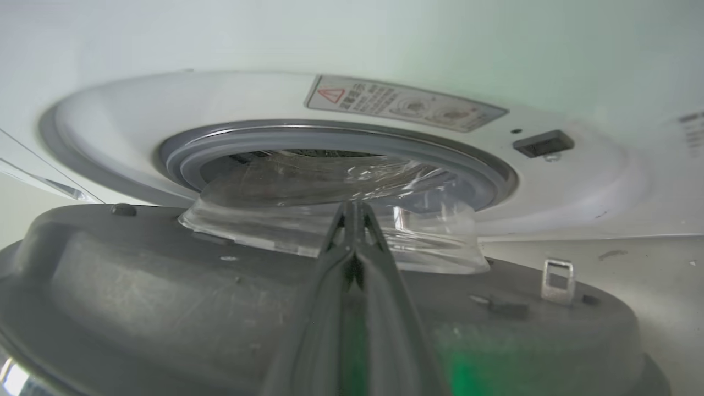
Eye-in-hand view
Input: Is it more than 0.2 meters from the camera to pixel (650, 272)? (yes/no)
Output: Yes
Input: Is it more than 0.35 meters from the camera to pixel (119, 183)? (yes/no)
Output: No
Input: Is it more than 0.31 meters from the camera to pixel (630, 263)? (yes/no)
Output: Yes
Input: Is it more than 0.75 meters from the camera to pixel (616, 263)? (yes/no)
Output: No
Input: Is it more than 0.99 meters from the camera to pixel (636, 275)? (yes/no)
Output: No
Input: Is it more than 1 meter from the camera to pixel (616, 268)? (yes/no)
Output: No
